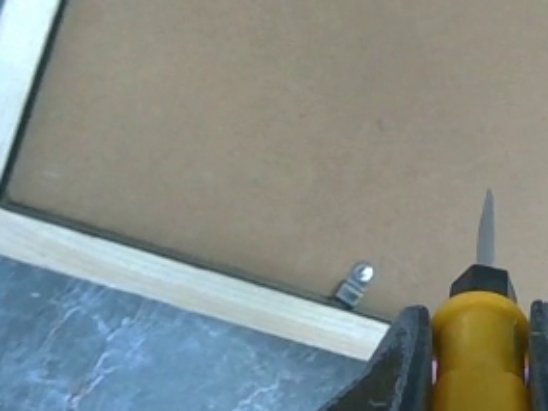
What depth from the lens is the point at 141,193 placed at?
1.000ft

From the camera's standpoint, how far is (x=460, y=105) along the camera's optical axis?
290 millimetres

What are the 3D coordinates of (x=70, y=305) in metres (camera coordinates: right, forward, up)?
(-0.067, 0.313, -0.035)

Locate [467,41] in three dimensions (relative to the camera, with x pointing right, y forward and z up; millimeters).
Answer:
(68, 289, 58)

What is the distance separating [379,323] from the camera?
0.966 feet

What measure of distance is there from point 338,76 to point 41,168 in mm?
103

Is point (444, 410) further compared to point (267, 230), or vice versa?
point (267, 230)

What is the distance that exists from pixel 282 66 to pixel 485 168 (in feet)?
0.26

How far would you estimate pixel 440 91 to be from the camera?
0.29m

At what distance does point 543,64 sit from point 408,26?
5.0 centimetres

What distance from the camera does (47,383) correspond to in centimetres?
31.3

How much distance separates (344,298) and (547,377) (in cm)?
19.7

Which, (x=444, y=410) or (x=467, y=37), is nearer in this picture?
(x=444, y=410)

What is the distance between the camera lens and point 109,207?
30.6cm

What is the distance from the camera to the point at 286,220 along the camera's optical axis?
0.30 m

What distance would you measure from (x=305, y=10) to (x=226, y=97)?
0.132ft

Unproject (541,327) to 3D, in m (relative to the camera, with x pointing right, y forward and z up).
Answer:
(0.040, 0.120, -0.018)

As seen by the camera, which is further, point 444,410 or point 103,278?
point 103,278

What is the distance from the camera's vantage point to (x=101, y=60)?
0.30 meters

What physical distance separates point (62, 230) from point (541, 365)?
8.61 inches

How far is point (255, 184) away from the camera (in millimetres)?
299
